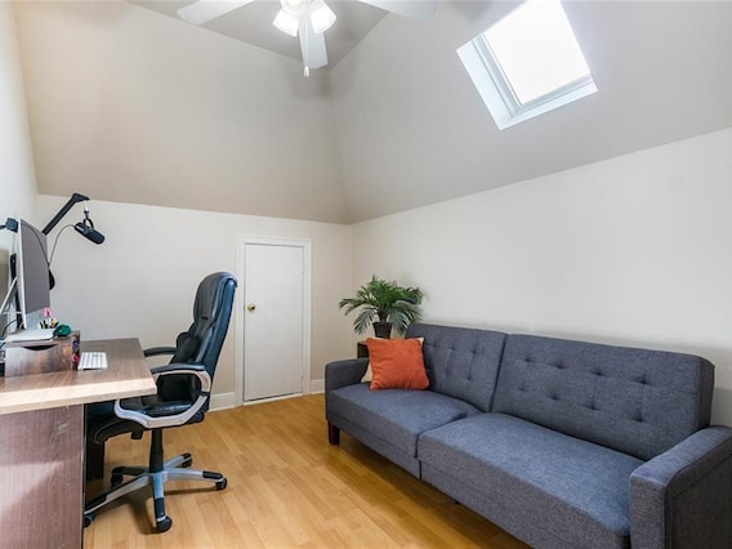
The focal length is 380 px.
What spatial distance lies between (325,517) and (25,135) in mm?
3076

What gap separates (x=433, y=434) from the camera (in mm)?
2005

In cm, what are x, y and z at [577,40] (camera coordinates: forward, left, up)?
(193, -104, 116)

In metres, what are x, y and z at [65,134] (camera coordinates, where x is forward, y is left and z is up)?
(2.70, 2.22, 1.03)

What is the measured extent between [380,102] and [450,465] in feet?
8.28

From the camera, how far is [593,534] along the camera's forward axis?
133cm

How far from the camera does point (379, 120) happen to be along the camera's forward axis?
309 centimetres

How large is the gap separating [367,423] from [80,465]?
4.89 feet

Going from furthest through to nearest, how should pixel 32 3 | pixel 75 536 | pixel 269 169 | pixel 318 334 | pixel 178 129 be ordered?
1. pixel 318 334
2. pixel 269 169
3. pixel 178 129
4. pixel 32 3
5. pixel 75 536

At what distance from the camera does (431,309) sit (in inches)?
135

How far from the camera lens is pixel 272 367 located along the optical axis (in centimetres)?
395

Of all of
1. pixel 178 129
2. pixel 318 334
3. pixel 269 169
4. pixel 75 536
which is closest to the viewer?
pixel 75 536

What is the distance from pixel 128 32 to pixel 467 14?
2.09m

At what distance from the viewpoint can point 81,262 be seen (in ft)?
10.0

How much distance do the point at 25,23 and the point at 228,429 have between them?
307 centimetres

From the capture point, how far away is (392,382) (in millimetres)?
2702

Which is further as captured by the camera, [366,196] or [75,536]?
[366,196]

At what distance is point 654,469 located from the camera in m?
1.30

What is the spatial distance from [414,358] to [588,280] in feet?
4.03

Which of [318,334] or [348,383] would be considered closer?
[348,383]

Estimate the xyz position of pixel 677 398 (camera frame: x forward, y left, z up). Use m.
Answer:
(1.73, -1.36, -0.54)

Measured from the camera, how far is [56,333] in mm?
1827

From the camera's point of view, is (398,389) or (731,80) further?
(398,389)
